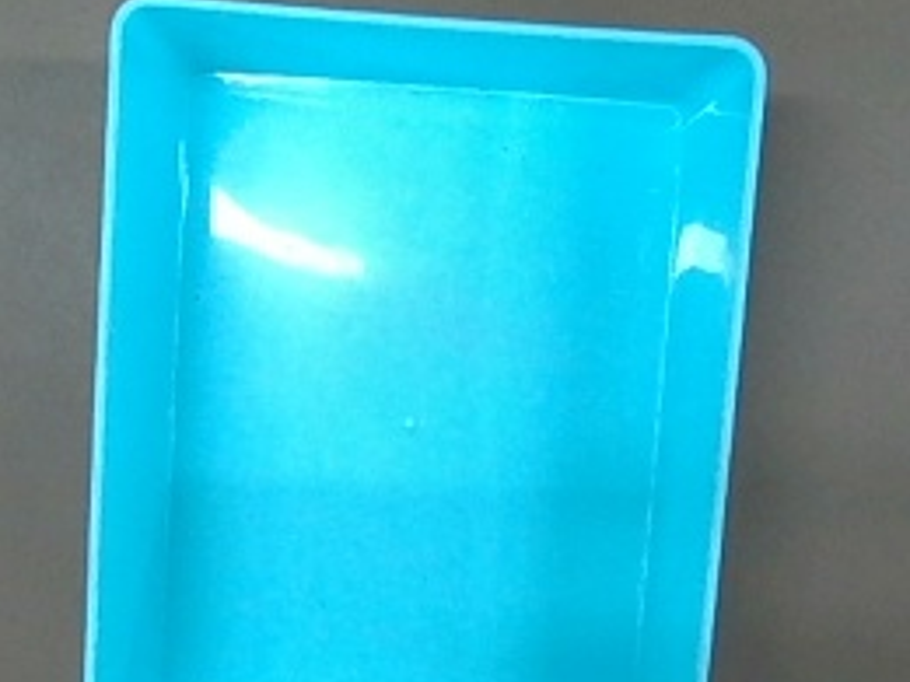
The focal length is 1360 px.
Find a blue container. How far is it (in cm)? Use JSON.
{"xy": [421, 278], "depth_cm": 60.6}
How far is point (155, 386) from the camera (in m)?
0.581
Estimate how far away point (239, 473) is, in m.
0.616
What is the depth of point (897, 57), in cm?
59.8
